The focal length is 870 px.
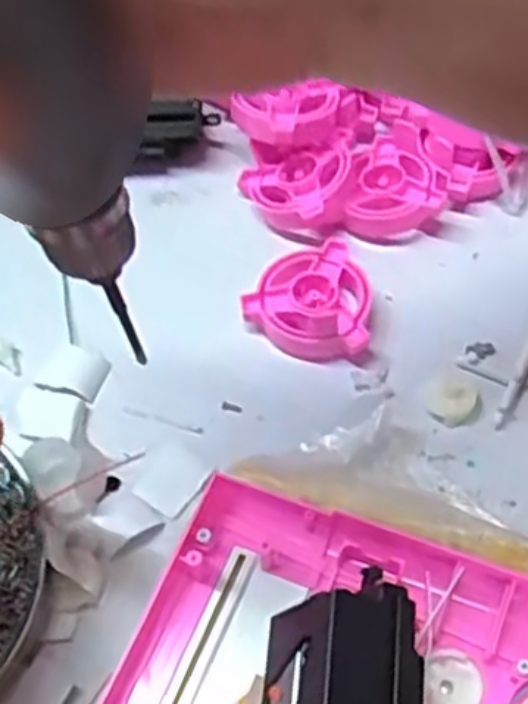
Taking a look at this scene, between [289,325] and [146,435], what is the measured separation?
7.6cm

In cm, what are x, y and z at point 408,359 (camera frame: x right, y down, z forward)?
(6.3, 0.3, 37.8)

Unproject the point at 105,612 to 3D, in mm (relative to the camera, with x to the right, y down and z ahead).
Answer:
(-59, 96, 321)

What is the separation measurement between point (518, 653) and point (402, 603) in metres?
0.06

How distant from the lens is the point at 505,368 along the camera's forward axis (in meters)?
0.37

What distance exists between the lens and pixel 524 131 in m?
0.24

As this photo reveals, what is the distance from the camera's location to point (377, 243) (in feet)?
1.36

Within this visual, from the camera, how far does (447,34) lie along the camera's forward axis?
0.20 meters

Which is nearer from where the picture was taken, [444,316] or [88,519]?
[88,519]

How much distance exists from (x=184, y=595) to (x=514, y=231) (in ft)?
0.76

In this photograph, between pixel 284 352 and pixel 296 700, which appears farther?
pixel 284 352

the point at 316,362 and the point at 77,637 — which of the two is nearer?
the point at 77,637

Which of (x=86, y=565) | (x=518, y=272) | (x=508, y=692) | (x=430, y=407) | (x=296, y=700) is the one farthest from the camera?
(x=518, y=272)

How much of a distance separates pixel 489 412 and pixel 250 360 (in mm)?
105

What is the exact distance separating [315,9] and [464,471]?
0.687ft

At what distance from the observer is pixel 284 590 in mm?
286

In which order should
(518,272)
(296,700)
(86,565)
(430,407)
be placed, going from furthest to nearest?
(518,272) > (430,407) > (86,565) > (296,700)

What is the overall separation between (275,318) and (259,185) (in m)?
0.07

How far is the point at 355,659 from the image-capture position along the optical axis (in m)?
0.23

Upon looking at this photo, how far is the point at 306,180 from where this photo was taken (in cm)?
40.4

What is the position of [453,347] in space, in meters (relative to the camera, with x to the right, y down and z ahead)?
(0.083, -0.002, 0.378)

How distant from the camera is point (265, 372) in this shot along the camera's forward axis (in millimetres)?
378

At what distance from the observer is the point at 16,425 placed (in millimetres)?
367
